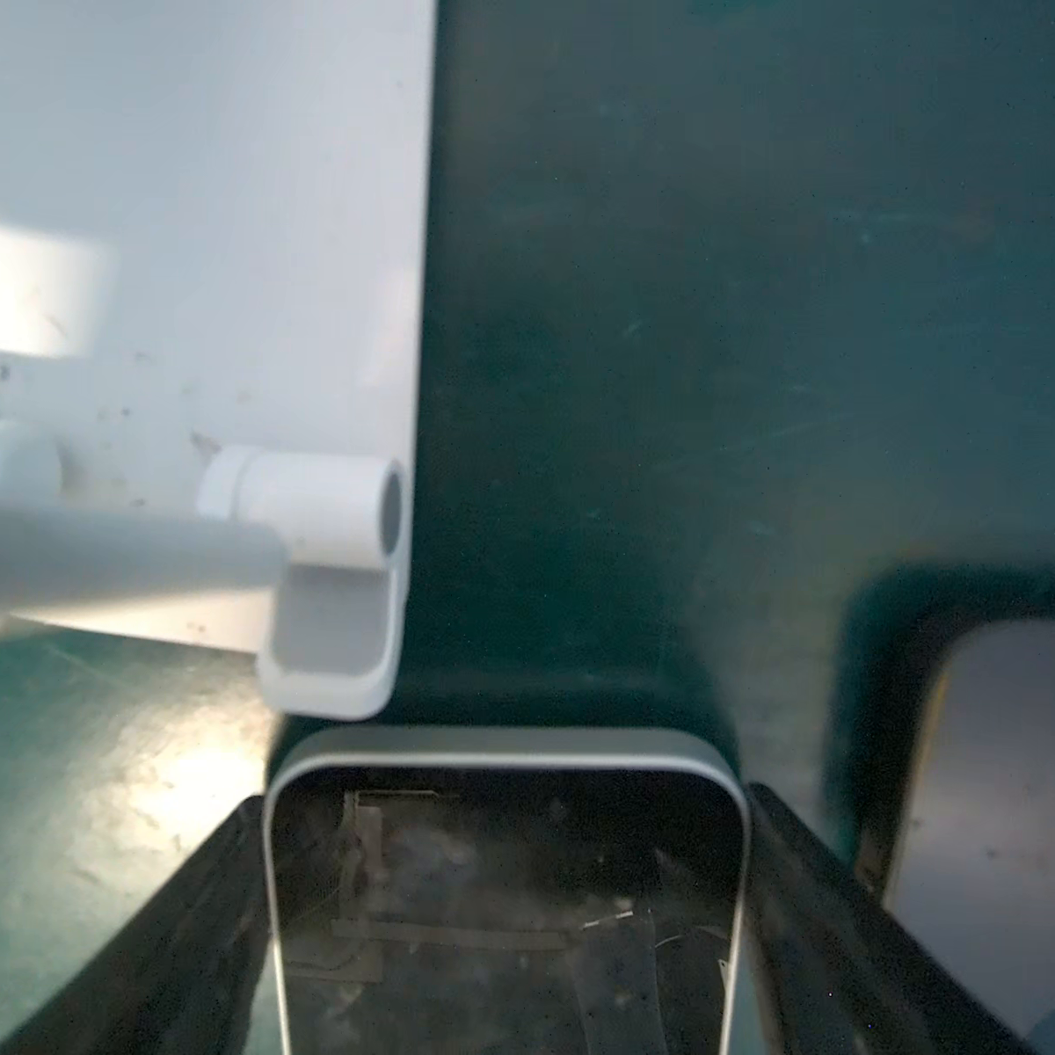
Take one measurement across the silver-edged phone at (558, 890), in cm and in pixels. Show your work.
Actual size ≈ 7.0 cm
Edges: (267, 890), (747, 890)
Apparent size = 747 - 267 = 480 px
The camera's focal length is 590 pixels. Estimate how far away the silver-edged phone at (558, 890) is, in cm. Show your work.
Distance from the camera = focal length · actual size / apparent size = 590 · 7.0 / 480 = 8.6 cm
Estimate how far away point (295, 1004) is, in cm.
8.8
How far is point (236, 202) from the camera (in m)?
0.075
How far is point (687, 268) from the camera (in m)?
0.082
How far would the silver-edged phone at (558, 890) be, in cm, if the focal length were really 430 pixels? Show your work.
Distance from the camera = focal length · actual size / apparent size = 430 · 7.0 / 480 = 6.3 cm
